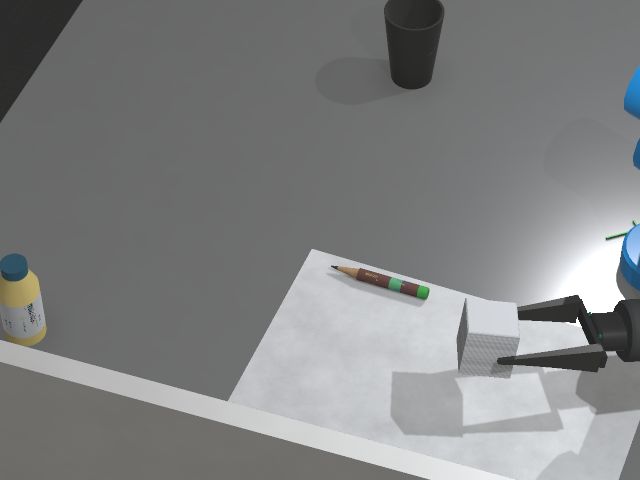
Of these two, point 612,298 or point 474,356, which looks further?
point 612,298

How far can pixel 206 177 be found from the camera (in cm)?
226.8

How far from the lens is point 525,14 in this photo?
2.480 metres

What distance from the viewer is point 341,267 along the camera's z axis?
84.60 inches

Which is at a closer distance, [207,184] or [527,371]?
[527,371]

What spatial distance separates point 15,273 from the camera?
2006 millimetres

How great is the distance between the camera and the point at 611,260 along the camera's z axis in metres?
2.170

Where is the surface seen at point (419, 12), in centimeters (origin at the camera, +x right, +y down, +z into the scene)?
(12.8, -29.2, 235.8)

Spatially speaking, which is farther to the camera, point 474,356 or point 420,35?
point 420,35

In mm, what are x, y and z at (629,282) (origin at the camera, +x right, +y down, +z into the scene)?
(360, 49, 2139)

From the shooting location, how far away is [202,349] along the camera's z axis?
207.8 centimetres

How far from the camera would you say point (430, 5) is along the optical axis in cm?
234.3

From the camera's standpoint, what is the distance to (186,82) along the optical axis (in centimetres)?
238.8

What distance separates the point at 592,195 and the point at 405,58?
0.299m

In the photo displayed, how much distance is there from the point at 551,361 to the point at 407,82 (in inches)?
24.63

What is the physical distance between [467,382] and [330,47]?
58.8 cm

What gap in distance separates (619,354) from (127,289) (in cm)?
58.8
